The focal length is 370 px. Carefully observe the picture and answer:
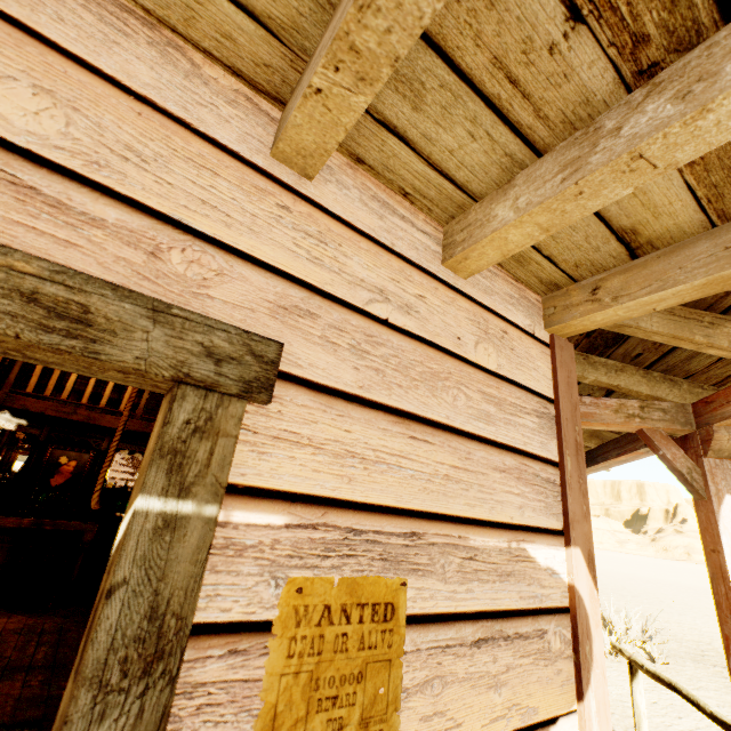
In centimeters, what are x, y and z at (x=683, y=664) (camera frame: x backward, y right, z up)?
(-827, 719, -675)

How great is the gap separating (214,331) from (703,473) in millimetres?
2850

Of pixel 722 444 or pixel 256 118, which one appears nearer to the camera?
pixel 256 118

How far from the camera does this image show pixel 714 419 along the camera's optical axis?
2.13 m

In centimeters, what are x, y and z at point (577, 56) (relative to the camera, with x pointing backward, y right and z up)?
(-87, 50, 73)

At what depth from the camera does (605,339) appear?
2383 millimetres

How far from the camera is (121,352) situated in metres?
0.67

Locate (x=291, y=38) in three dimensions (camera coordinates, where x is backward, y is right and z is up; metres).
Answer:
(-0.90, -0.18, 0.81)

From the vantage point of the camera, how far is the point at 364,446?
0.97 meters

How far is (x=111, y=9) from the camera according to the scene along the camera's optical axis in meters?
0.85

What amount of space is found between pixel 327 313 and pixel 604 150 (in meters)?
0.83

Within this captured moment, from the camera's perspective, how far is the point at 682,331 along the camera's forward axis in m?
1.85

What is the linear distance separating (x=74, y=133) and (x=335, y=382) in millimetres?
759

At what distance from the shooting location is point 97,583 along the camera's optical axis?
7.09 meters

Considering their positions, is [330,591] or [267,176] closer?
[330,591]

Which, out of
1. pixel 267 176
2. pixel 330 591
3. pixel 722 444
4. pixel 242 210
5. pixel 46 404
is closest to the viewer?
pixel 330 591

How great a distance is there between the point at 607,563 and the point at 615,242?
55.5 m

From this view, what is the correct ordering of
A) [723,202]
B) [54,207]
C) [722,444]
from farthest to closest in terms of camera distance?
[722,444] → [723,202] → [54,207]

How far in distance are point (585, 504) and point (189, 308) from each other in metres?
1.63

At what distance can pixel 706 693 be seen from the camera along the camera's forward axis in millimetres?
6676

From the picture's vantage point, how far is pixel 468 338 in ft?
4.43

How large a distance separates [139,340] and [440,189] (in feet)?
3.45

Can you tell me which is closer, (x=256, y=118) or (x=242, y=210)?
(x=242, y=210)
